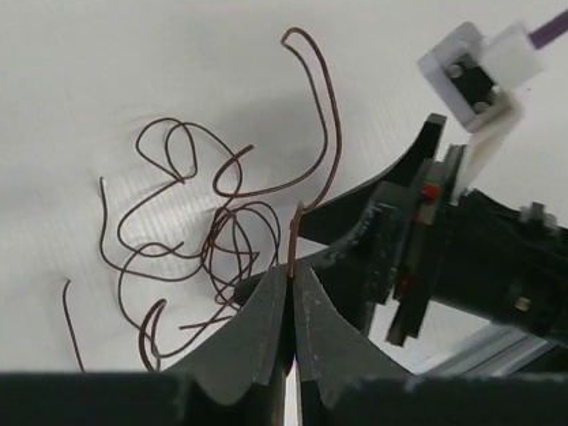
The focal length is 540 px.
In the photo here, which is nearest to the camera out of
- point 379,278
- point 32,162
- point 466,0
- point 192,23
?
point 379,278

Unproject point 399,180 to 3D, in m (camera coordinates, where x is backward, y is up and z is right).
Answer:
(-0.295, 0.018, 0.062)

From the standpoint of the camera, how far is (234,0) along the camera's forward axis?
382mm

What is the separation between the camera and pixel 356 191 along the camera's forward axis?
12.13 inches

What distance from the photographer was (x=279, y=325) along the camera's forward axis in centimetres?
9.8

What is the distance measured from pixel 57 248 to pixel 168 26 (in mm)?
166

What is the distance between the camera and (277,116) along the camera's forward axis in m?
0.39

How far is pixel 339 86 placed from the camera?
40.9 cm

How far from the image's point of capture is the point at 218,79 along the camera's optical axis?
0.38 metres

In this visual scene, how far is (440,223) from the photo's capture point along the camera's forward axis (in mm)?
236

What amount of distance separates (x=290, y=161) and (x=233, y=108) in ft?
0.18

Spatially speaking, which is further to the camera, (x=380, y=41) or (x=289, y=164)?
(x=380, y=41)

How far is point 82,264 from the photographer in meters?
0.34

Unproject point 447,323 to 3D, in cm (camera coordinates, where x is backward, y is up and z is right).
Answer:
(-44.0, -9.2, 13.3)

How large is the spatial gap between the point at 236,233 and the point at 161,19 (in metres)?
0.16

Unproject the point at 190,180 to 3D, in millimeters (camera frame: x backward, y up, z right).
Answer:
(-366, 22, -67)

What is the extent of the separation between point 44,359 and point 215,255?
0.414 feet

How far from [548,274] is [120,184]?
25.9 cm

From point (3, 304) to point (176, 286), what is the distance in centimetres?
10.5

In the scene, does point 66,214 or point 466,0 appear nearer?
point 66,214

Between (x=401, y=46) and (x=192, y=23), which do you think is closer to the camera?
(x=192, y=23)

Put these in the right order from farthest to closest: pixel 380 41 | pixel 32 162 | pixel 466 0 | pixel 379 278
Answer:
1. pixel 466 0
2. pixel 380 41
3. pixel 32 162
4. pixel 379 278

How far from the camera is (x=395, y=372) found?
7.5 centimetres
